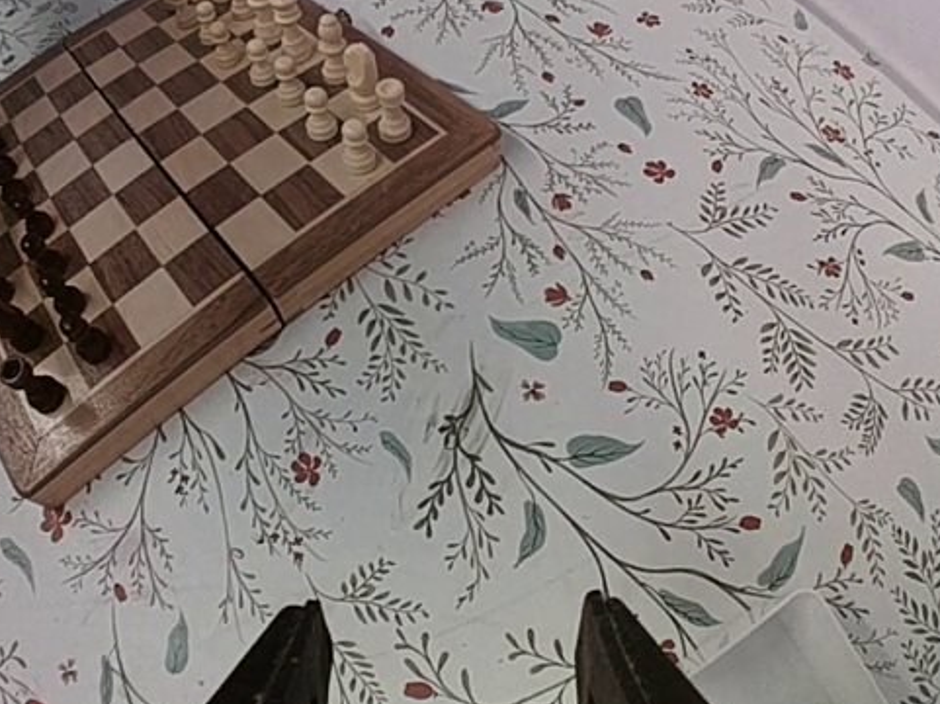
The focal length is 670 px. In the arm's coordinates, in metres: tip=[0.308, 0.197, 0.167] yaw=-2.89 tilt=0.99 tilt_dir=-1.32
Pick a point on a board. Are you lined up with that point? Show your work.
Board: at (210, 221)
Spot straight below the gripper: (454, 646)
Gap right in the image ≈ -0.111 m
Gap up in the image ≈ 0.186 m
Image right, in the arm's axes = (cos(yaw), sin(yaw)) = (cos(-2.89), sin(-2.89)) = (-0.969, -0.249)
Image up, in the arm's axes = (-sin(yaw), cos(yaw)) = (0.249, -0.969)
Move = gap right × image right + gap up × image up = -0.111 × (-0.969, -0.249) + 0.186 × (0.249, -0.969) = (0.154, -0.153) m
Goal = tip + move = (0.308, 0.197) + (0.154, -0.153) = (0.462, 0.044) m
Distance to move = √(0.154² + (-0.153)²) = 0.217 m
Lined up (within 0.02 m)? 0.217 ≥ 0.02, so no
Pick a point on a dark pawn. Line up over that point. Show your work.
Dark pawn: at (43, 392)
Spot straight below the gripper: (454, 646)
Gap right in the image ≈ -0.173 m
Gap up in the image ≈ 0.093 m
Image right, in the arm's axes = (cos(yaw), sin(yaw)) = (cos(-2.89), sin(-2.89)) = (-0.969, -0.249)
Image up, in the arm's axes = (-sin(yaw), cos(yaw)) = (0.249, -0.969)
Move = gap right × image right + gap up × image up = -0.173 × (-0.969, -0.249) + 0.093 × (0.249, -0.969) = (0.191, -0.047) m
Goal = tip + move = (0.308, 0.197) + (0.191, -0.047) = (0.499, 0.150) m
Distance to move = √(0.191² + (-0.047)²) = 0.197 m
Already lined up (within 0.02 m)? 0.197 ≥ 0.02, so no
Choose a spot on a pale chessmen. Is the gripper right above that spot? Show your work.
Pale chessmen: at (395, 124)
Spot straight below the gripper: (454, 646)
Gap right in the image ≈ -0.021 m
Gap up in the image ≈ 0.234 m
Image right, in the arm's axes = (cos(yaw), sin(yaw)) = (cos(-2.89), sin(-2.89)) = (-0.969, -0.249)
Image up, in the arm's axes = (-sin(yaw), cos(yaw)) = (0.249, -0.969)
Move = gap right × image right + gap up × image up = -0.021 × (-0.969, -0.249) + 0.234 × (0.249, -0.969) = (0.079, -0.222) m
Goal = tip + move = (0.308, 0.197) + (0.079, -0.222) = (0.387, -0.025) m
Distance to move = √(0.079² + (-0.222)²) = 0.236 m
Lined up (within 0.02 m)? 0.236 ≥ 0.02, so no
